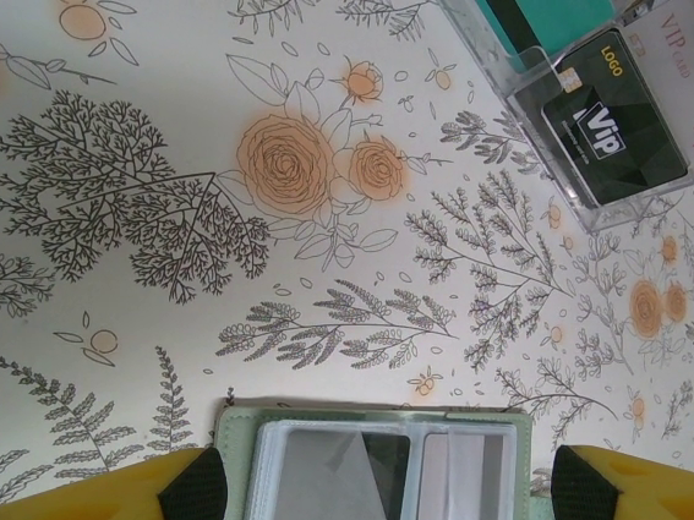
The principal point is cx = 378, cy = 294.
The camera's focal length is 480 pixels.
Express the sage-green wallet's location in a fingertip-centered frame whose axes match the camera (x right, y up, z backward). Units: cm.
[-1.2, -4.5, -9.4]

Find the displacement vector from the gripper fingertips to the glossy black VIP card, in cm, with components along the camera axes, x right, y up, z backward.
[11.8, 12.4, -15.3]

